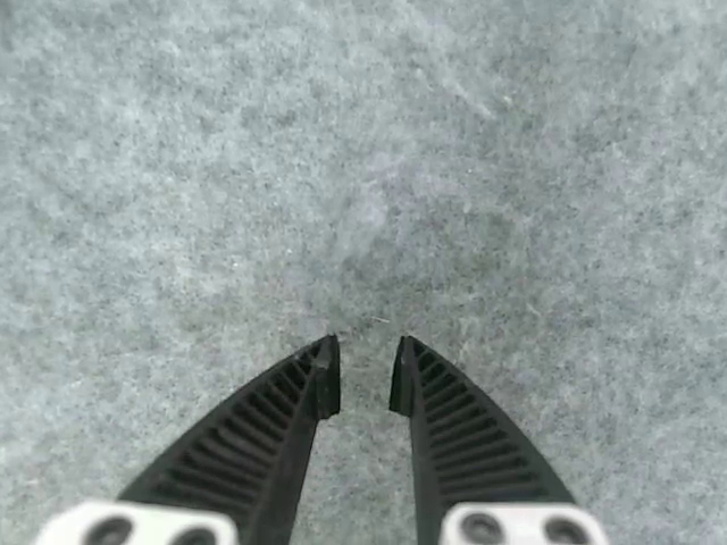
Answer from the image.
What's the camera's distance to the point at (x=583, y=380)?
5.9 inches
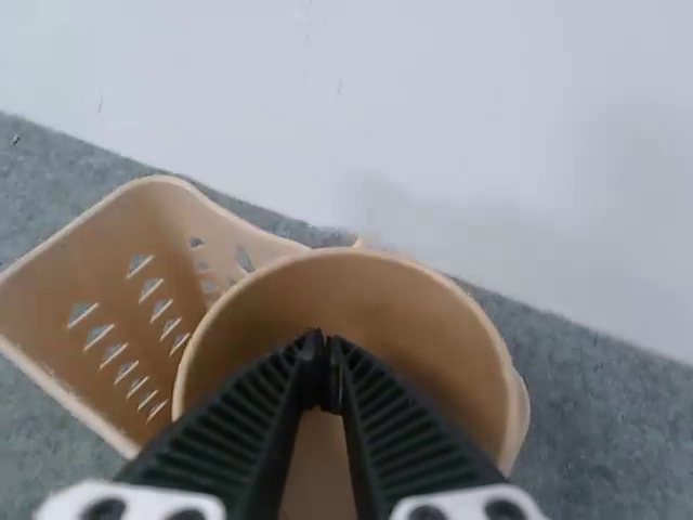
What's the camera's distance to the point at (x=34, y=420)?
10.8 inches
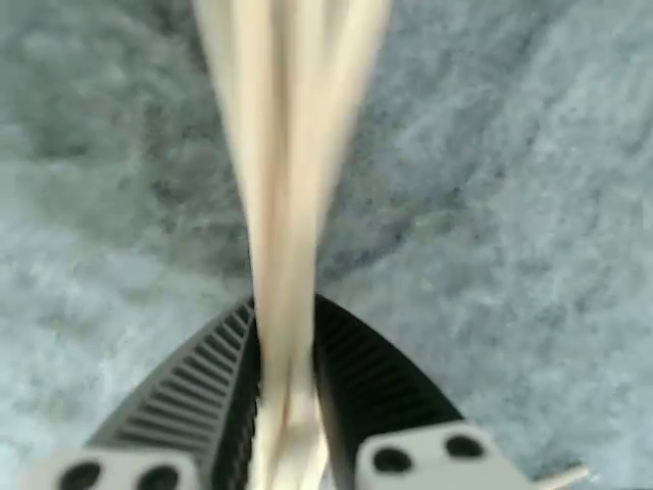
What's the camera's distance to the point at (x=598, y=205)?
5.0 inches
